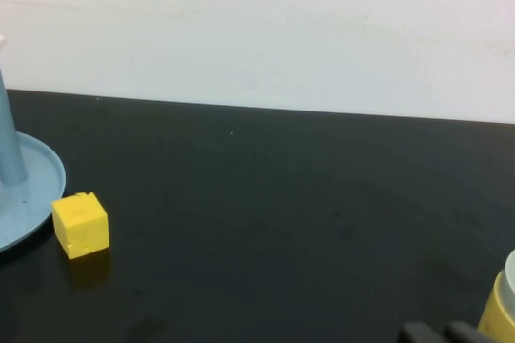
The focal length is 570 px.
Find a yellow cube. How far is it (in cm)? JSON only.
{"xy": [80, 223], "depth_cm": 43.4}
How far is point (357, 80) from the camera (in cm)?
64.4
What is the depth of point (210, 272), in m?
0.446
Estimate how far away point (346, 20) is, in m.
0.601
